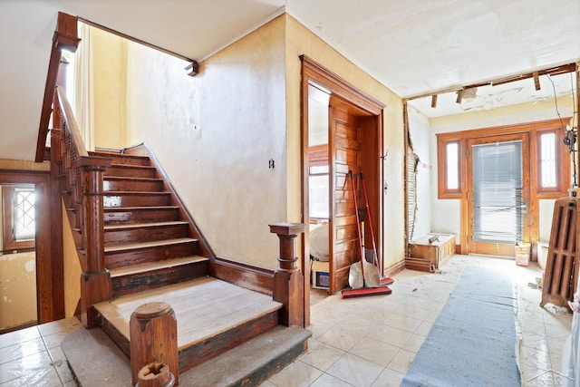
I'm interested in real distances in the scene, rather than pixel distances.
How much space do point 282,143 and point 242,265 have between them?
45.7 inches

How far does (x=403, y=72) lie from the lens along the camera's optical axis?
352 cm

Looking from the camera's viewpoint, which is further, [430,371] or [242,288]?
[242,288]

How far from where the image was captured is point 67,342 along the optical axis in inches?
73.2

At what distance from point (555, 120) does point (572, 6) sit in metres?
3.04

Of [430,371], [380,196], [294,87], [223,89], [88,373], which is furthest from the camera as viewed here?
[380,196]

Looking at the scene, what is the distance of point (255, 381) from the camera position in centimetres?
165

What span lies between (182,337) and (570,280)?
3.60 metres

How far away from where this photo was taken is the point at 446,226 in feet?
18.1

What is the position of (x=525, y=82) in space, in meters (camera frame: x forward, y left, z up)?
(3.92, -3.31, 1.57)

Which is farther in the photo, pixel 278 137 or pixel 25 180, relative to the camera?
pixel 25 180

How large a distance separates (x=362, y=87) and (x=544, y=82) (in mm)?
2817

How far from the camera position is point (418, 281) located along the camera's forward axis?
12.2ft

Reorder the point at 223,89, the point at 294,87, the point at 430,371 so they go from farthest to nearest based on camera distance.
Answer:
1. the point at 223,89
2. the point at 294,87
3. the point at 430,371

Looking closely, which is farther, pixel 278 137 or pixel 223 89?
pixel 223 89

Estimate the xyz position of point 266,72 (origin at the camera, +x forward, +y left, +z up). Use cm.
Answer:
(238, 20, 104)

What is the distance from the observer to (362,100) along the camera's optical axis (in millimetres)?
3301

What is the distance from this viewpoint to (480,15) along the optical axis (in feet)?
7.83

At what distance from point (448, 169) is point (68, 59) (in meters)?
7.04

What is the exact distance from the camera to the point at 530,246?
4680 millimetres

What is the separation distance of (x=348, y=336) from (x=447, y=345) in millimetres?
741

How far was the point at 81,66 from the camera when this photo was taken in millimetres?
4547

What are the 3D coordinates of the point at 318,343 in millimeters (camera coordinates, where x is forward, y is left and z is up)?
(2186, -224, -1174)
